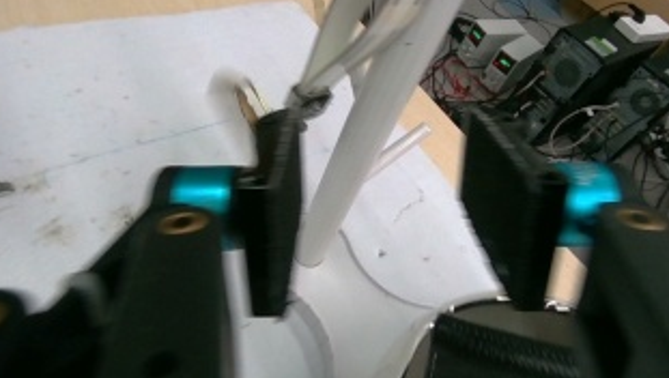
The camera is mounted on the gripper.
Operator: From where the camera stands, is the surface at (123,80) or the surface at (67,342) closer?
Robot: The surface at (67,342)
Operator: Judging from the image, how far is the surface at (411,213) from the surface at (448,86)?
Robot: Approx. 129.6 centimetres
Operator: Please compute the straight-line distance between the surface at (123,80) and the surface at (609,127).
Robot: Approx. 149.6 centimetres
Operator: What depth would a depth sensor at the camera report for the surface at (609,127)?
Robot: Approx. 143.3 centimetres
Operator: How far is the surface at (508,263) from me, looking through this camera?
Robot: Approx. 9.2 centimetres
Operator: Which object has the greater depth, the surface at (411,213) or the surface at (448,86)?
Robot: The surface at (448,86)
